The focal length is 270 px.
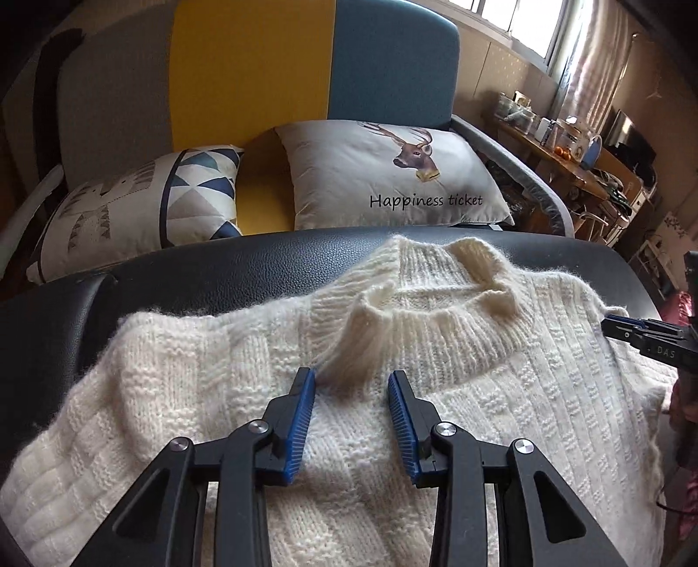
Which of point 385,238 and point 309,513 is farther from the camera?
point 385,238

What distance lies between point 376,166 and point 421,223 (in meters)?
0.145

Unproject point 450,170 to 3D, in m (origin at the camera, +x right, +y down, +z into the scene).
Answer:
(0.225, -0.301, 0.511)

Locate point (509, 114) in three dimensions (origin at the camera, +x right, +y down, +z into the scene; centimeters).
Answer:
(68.0, -81.3, 76.5)

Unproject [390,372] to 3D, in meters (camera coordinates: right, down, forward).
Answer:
(0.021, 0.033, 0.129)

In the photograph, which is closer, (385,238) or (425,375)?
(425,375)

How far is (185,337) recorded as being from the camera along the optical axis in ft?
0.386

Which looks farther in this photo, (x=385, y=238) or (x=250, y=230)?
(x=250, y=230)

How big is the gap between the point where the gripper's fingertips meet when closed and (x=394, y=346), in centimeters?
2.8

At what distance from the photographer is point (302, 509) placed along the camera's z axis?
8.6cm

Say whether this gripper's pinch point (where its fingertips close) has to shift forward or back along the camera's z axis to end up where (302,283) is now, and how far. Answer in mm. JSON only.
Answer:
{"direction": "forward", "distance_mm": 39}

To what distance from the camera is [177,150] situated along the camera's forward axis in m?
0.472

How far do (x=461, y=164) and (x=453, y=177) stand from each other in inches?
2.36

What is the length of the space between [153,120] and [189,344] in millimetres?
653

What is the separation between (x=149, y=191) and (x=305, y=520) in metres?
0.503

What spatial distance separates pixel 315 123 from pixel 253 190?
20.7 cm

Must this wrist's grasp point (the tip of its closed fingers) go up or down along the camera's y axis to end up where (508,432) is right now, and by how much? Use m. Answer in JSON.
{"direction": "down", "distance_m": 0.036}

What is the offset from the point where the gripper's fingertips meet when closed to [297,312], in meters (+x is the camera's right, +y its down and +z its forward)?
(-0.026, -0.031, 0.008)

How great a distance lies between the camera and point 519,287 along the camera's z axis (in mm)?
174

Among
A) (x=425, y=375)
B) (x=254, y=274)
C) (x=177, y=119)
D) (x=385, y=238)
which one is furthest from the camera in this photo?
(x=177, y=119)

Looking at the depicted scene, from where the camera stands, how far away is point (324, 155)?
457 millimetres

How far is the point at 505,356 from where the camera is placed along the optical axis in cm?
14.9

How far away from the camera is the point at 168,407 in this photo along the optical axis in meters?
0.096

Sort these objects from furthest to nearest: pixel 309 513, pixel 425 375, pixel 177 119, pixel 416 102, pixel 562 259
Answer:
1. pixel 416 102
2. pixel 177 119
3. pixel 562 259
4. pixel 425 375
5. pixel 309 513

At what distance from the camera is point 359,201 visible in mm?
460

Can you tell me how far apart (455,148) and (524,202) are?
64.7cm

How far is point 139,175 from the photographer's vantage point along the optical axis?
36.2 centimetres
